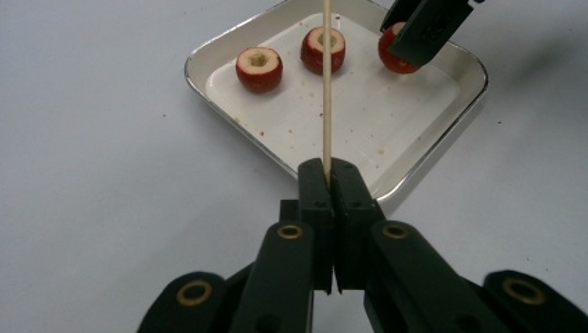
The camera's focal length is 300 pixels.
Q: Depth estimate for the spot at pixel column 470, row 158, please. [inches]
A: 6.9in
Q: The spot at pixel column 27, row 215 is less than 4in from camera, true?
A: nope
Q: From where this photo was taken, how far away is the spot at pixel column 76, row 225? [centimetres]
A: 14.8cm
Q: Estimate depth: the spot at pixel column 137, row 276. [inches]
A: 5.3in
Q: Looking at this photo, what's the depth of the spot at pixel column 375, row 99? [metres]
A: 0.195m
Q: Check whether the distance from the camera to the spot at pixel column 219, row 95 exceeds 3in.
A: yep
